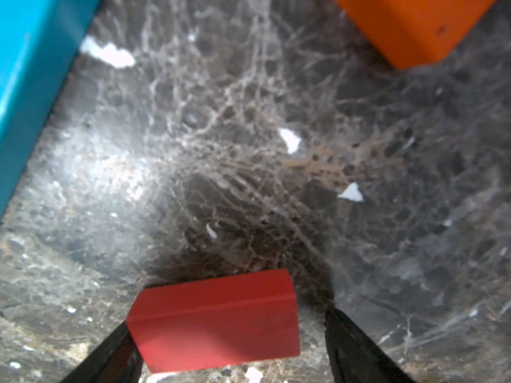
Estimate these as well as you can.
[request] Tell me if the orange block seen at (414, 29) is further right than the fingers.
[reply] yes
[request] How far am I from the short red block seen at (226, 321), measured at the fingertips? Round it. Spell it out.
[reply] two centimetres
